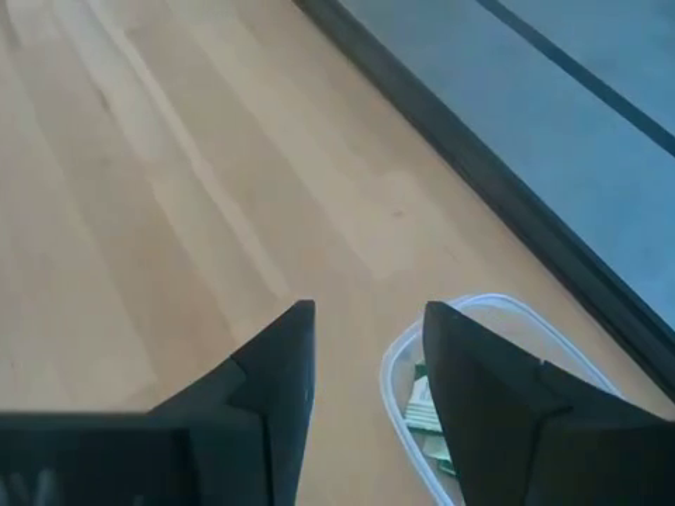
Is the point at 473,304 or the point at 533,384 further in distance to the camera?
the point at 473,304

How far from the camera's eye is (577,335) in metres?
0.280

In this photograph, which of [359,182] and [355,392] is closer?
[355,392]

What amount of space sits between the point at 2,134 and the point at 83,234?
119mm

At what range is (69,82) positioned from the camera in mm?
362

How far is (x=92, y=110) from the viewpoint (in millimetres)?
349

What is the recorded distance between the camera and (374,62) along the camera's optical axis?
0.369 meters

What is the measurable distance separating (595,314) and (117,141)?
13.80 inches

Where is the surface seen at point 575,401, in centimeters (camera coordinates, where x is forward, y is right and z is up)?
(6.2, 3.2, -2.0)

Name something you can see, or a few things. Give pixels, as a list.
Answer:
- clear bin (511, 325)

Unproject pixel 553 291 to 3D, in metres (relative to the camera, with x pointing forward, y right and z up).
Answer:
(0.292, 0.137, -0.025)

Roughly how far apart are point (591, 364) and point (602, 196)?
1.164 m

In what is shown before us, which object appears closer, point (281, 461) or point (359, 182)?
point (281, 461)

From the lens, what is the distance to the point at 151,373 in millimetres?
259

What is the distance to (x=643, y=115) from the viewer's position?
1385 millimetres

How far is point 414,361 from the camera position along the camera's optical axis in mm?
267

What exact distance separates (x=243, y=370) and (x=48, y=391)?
0.243m

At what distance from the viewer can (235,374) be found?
6.8cm
